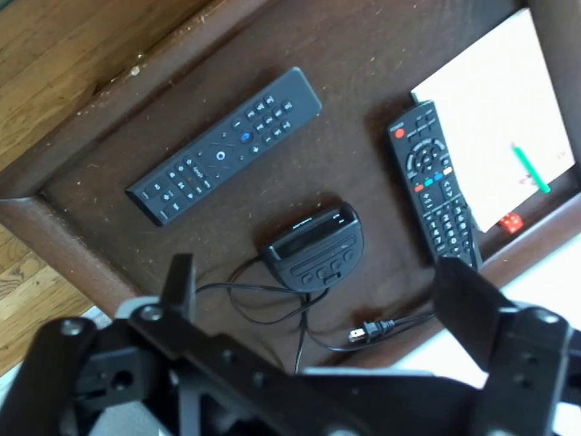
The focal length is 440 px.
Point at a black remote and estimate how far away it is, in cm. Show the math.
Pixel: (282, 106)
Edge pixels: (141, 209), (310, 87)
Apparent size = sqrt((310 - 141)^2 + (209 - 87)^2) = 208 px
True size ≈ 17.5 cm
Depth = focal length * true size / apparent size = 440 * 17.5 / 208 = 37.0 cm
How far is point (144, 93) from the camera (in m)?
0.34
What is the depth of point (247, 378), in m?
0.08
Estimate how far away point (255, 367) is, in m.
0.09
